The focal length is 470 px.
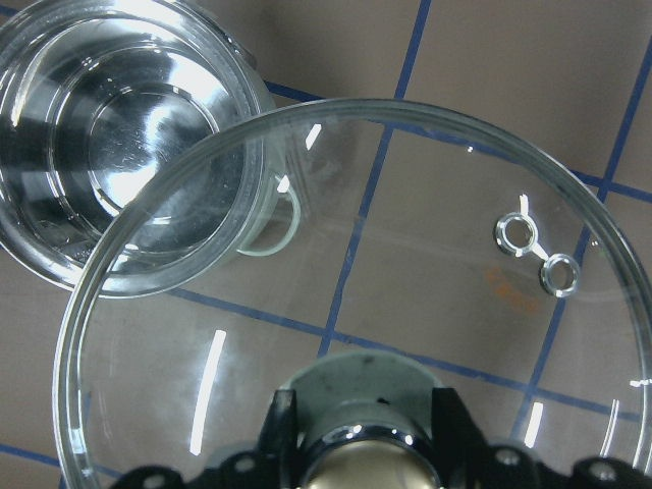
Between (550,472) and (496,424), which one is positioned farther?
(496,424)

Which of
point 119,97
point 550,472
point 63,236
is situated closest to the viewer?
point 550,472

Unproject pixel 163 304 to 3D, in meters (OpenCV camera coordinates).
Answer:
(-0.180, 0.064, 0.519)

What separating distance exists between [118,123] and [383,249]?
0.961 ft

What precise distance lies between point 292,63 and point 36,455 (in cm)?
52.3

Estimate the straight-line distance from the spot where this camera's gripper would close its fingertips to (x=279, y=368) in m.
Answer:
0.38

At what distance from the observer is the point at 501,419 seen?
0.53 meters

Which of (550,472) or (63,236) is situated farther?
(63,236)

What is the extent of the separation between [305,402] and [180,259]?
0.26 m

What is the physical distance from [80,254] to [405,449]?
37.0cm

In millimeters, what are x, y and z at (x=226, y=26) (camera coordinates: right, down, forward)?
(-101, -220, 473)

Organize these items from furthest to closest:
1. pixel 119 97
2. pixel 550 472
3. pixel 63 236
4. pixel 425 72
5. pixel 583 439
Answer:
pixel 583 439, pixel 425 72, pixel 119 97, pixel 63 236, pixel 550 472

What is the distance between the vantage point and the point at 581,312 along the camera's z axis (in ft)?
1.68

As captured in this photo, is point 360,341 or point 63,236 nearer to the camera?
point 63,236

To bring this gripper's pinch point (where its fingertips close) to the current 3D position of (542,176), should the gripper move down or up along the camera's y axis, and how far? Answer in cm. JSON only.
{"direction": "up", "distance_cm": 8.7}

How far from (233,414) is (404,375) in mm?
404

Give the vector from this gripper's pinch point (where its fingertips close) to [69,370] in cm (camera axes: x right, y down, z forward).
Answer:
(-11.8, -0.7, 3.4)

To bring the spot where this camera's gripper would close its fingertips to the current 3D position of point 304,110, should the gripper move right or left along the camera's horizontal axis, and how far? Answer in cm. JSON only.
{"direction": "left", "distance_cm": 2.2}

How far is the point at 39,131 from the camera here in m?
0.42

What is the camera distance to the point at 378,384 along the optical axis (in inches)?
5.95

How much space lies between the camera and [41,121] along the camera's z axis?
421mm

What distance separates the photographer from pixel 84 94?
43.7 cm

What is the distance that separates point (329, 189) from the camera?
0.49 meters

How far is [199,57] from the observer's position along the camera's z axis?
0.40 m

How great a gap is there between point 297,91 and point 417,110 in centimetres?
31.3

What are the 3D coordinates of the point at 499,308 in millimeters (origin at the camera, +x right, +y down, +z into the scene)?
(189, 68, 518)

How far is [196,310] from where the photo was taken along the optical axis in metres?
0.52
